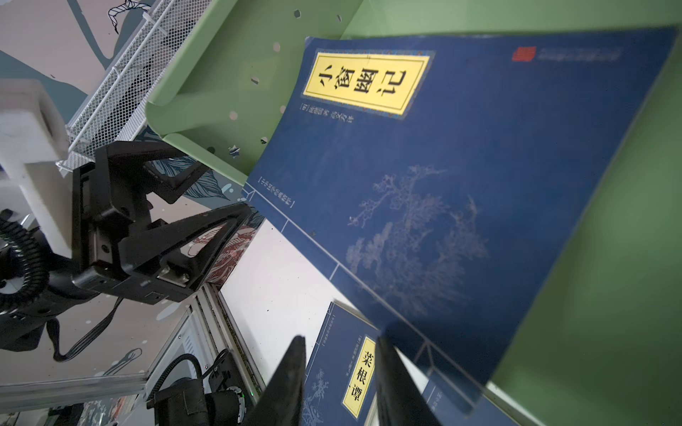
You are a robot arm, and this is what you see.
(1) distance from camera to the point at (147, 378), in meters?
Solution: 0.647
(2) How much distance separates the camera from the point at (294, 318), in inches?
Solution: 18.3
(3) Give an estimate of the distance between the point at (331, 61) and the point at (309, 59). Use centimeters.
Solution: 2.7
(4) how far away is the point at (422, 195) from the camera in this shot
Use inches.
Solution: 4.1
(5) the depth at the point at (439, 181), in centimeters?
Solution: 10.1
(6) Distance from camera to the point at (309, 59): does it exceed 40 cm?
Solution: No
